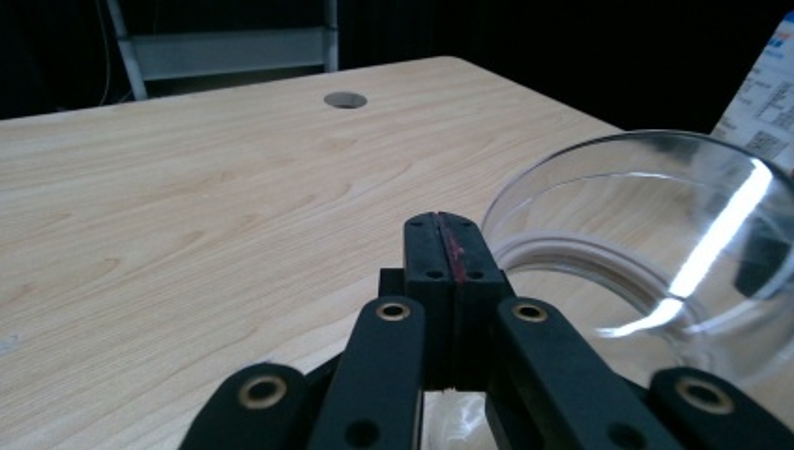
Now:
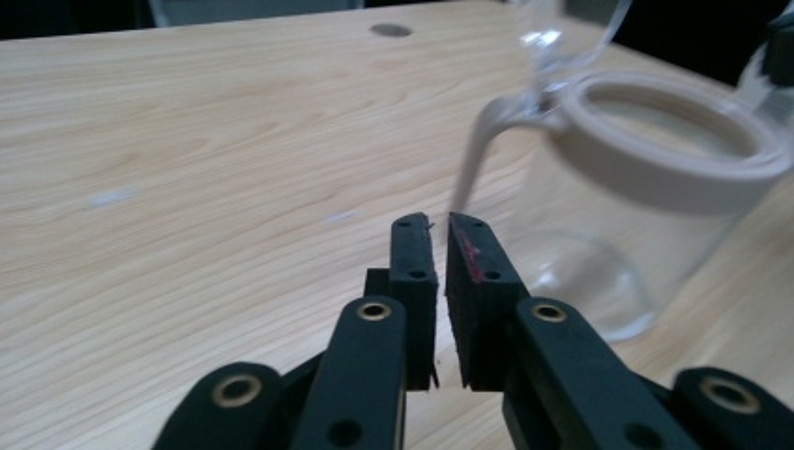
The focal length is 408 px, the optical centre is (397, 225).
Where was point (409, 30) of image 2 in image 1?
[363, 100]
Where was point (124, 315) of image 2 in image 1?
out of view
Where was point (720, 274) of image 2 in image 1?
hidden
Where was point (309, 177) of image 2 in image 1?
[229, 306]
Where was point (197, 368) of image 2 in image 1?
out of view
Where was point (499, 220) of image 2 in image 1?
hidden
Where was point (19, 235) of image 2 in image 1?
out of view
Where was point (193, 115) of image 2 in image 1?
[111, 225]
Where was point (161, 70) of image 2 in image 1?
[87, 164]
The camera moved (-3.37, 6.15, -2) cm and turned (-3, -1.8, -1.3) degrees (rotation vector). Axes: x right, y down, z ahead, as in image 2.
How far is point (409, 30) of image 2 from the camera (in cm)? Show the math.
Match in image 1: (363, 100)
Lens distortion: small
With the camera's turn undone = (363, 100) rotated by (3, 1.8, 1.3) degrees = (379, 76)
Shift in y = 76 - 30 = 46 px
Pixels from centre = 76 - 225 = -149 px
Depth = (focal length × move down - pixels from centre × move ahead) / shift = (408 × 6.15 - (-149) × (-2)) / 46 = (2509.2 - 298) / 46 = 2211.2 / 46 = 48.1 cm
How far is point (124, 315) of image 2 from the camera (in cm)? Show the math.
Match in image 1: out of view, so can't triangulate
Depth by eye ≈ 17.1 cm
